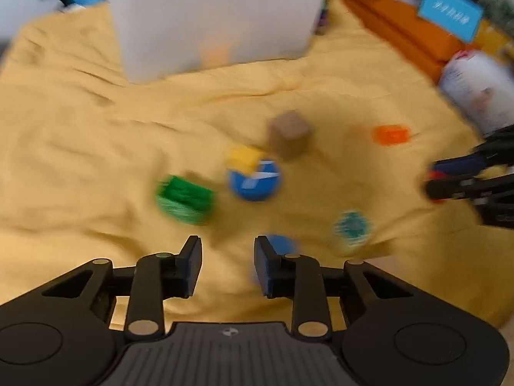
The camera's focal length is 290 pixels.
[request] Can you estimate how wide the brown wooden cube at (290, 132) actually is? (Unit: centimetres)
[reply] My estimate is 3.9cm.
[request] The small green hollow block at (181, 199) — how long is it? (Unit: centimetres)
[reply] 3.9cm, roughly.
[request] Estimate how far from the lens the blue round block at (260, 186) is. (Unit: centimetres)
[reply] It's about 21.3cm away.
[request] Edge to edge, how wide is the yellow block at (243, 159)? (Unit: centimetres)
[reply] Approximately 2.5cm.
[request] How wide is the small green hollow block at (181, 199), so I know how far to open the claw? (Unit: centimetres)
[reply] Roughly 2.7cm.
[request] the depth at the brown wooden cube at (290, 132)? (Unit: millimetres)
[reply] Looks like 224mm.
